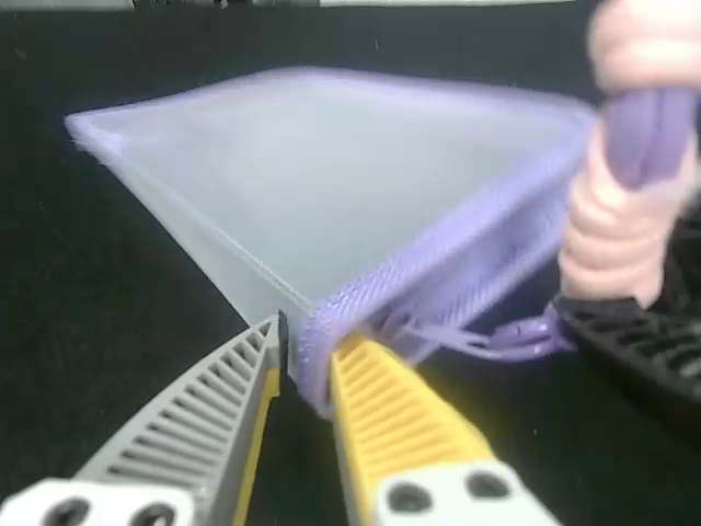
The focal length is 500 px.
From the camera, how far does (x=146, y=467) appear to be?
0.08 metres

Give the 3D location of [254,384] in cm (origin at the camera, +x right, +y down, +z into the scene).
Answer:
(-1.7, 2.6, 10.0)

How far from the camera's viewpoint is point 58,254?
238 millimetres

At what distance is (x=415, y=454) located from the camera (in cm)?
8.1

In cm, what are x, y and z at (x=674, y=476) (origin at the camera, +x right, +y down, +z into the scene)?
(16.1, 10.5, 23.6)

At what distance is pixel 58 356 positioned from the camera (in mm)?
212

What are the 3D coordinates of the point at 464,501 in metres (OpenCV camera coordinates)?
(0.017, 0.033, 0.068)

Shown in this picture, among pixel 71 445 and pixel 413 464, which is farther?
pixel 71 445

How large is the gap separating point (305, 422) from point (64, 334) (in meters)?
0.11

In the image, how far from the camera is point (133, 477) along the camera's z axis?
0.253ft

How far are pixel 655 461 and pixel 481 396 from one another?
0.297ft

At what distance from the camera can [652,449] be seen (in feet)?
0.80

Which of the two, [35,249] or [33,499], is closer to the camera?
[33,499]

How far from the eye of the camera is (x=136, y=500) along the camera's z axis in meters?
0.07

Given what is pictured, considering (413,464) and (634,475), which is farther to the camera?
(634,475)

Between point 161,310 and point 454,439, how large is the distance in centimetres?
18.2

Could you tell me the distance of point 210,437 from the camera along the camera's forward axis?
8.7 cm

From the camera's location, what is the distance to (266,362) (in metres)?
0.11

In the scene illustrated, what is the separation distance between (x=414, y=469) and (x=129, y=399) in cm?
16.5

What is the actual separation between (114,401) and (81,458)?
24mm
